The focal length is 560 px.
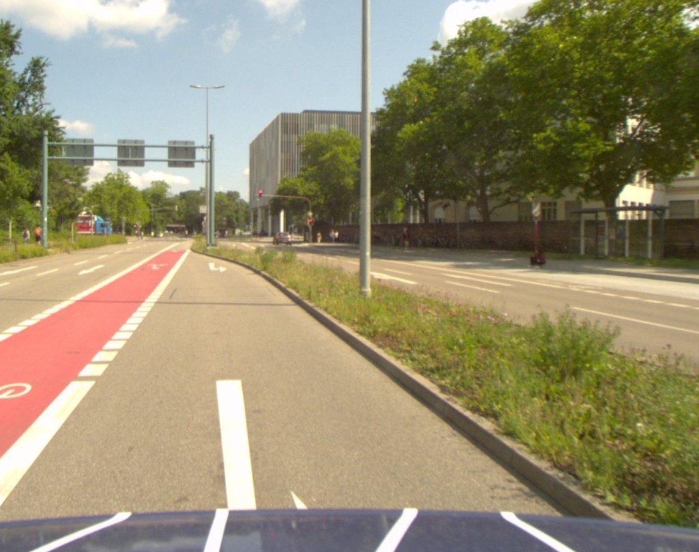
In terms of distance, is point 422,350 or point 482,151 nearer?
point 422,350

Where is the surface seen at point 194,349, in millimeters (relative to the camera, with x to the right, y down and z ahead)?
(-2229, 1048, 7718)

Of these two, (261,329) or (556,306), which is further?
(556,306)

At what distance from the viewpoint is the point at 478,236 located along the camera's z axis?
48138 mm

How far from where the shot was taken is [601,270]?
2495 cm

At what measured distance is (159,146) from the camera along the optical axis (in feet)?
111

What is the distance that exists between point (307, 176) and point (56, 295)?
2517 inches

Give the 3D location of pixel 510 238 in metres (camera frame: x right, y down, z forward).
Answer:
(11.41, -2.92, 45.59)

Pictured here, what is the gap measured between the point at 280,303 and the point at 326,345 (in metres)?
4.55

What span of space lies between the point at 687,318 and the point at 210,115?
1346 inches

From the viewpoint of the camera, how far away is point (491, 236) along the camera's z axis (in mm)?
47077

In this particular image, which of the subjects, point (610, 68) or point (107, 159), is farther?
point (610, 68)

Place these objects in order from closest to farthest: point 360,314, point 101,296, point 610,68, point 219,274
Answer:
point 360,314, point 101,296, point 219,274, point 610,68

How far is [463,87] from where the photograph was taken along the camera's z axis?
42987 mm

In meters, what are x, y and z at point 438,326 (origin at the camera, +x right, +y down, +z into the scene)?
(1.15, 0.70, 8.52)

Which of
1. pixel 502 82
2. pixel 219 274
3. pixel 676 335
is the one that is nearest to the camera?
pixel 676 335

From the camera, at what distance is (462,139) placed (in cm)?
3942

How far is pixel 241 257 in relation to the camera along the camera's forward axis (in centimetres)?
2493

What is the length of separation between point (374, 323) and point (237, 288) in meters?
7.11

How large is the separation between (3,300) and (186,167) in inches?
931

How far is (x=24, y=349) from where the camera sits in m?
7.32

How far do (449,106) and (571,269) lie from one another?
79.5 feet

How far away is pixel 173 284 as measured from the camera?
16.4 meters
